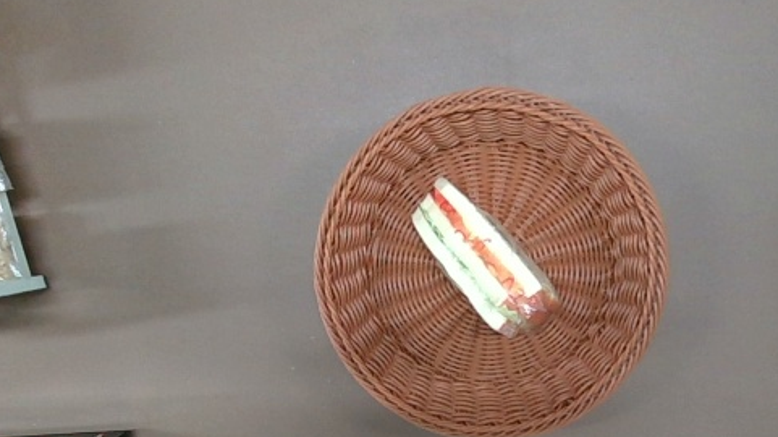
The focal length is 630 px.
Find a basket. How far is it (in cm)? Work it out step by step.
Pixel: (531, 157)
Opposite edges: (367, 390), (615, 141)
Span in the image = √((615 - 367)² + (390 - 141)²) = 351 px
Physical span ≈ 29.0 cm
Distance from the camera = focal length · physical span / span in the image = 630 · 29.0 / 351 = 52.1 cm
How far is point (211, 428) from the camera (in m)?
0.61
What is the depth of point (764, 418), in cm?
58.9
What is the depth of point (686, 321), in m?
0.58
